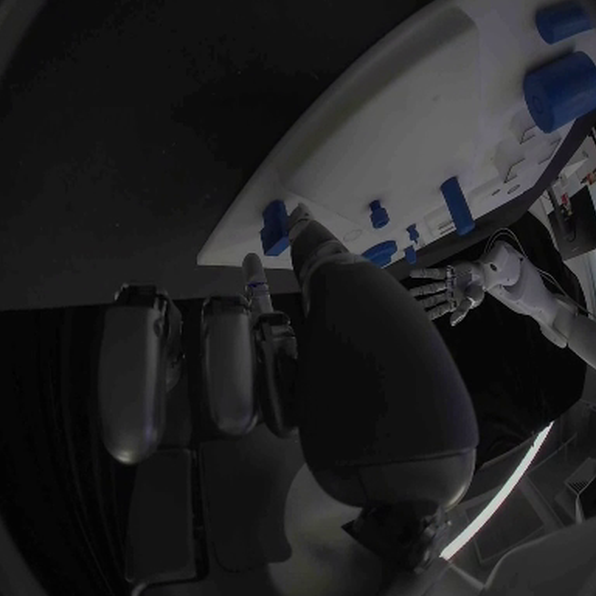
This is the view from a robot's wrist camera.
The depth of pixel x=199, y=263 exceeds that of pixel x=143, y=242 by 5 centimeters.
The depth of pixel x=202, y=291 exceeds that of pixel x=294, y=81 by 18 centimeters.
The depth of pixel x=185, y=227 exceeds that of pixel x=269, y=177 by 2 centimeters.
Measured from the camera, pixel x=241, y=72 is 6 centimeters away.
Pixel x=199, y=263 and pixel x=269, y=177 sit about 10 centimeters from each other.
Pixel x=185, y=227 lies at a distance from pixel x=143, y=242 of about 4 centimeters.
